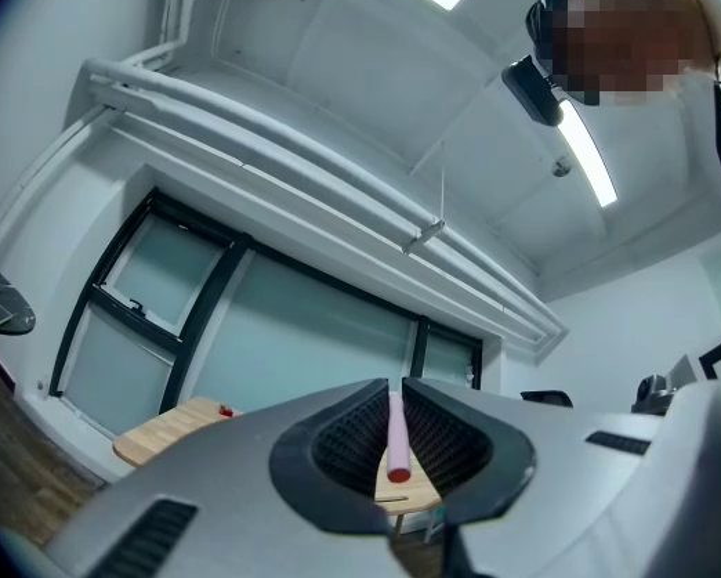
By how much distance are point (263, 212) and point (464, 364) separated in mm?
2334

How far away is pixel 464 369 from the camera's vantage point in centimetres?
201.7

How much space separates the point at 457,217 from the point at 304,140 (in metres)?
1.835

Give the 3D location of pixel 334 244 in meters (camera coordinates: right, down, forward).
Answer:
(-0.183, -0.313, 1.443)

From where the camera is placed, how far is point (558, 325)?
184.4 cm

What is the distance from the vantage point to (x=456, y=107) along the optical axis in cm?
135.0

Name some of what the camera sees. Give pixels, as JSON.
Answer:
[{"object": "pink straw", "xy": [397, 429]}]

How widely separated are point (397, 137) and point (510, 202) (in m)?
1.571

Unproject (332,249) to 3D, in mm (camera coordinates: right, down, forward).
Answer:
(-198, -269, 1418)

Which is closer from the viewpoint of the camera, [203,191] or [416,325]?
[203,191]

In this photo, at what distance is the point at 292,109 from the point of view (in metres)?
1.487

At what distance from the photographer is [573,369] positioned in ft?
5.557

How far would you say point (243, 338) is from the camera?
4.325 ft

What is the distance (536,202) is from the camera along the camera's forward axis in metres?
1.865

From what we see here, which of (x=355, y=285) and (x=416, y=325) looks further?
(x=416, y=325)

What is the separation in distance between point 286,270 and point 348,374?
0.914 meters

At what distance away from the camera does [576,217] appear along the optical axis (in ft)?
5.786
